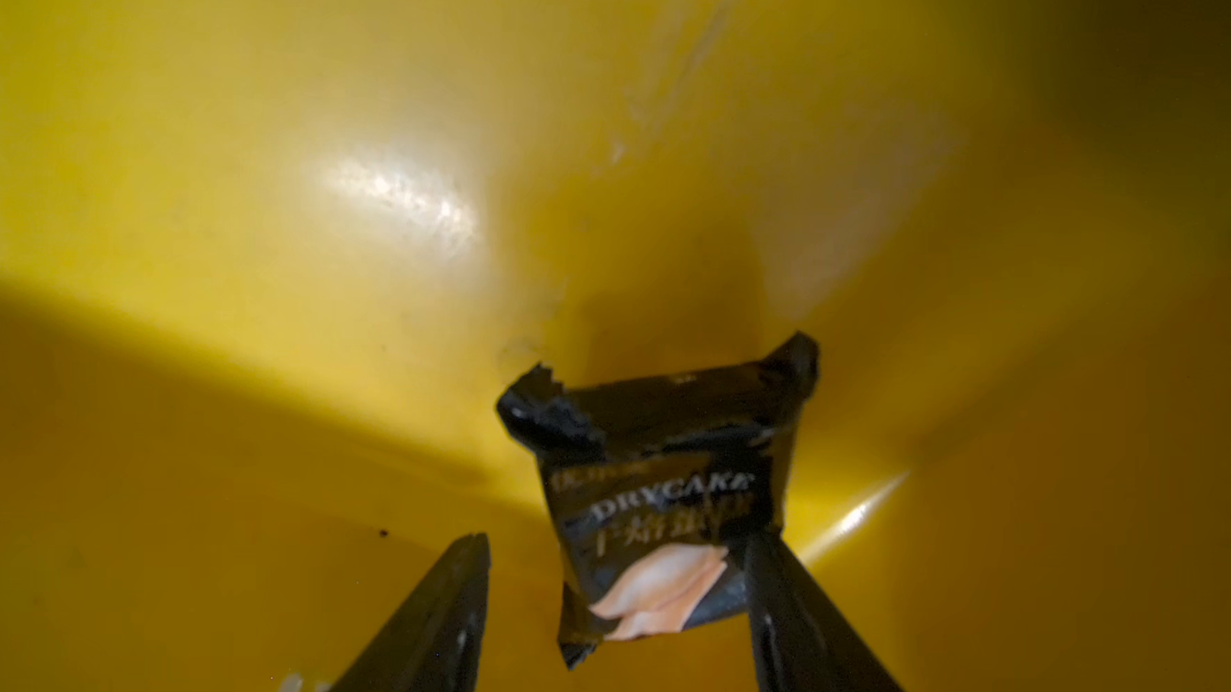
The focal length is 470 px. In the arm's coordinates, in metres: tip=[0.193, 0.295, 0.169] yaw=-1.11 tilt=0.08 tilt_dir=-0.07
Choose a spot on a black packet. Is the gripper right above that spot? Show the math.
Black packet: pixel (660, 571)
Spot straight below the gripper: (622, 561)
Gap right in the picture ≈ 0.008 m
Gap up in the picture ≈ -0.003 m
Picture right, in the arm's axes = (cos(yaw), sin(yaw)) = (cos(-1.11), sin(-1.11)) = (0.445, -0.896)
Picture up, in the arm's axes = (-sin(yaw), cos(yaw)) = (0.896, 0.445)
Move = gap right · picture right + gap up · picture up = 0.008 · (0.445, -0.896) + (-0.003) · (0.896, 0.445) = (0.001, -0.009) m
Target = tip + move = (0.193, 0.295) + (0.001, -0.009) = (0.194, 0.286) m
Distance to move = √(0.001² + (-0.009)²) = 0.009 m
Lined up (within 0.02 m)? 0.009 < 0.02, so yes
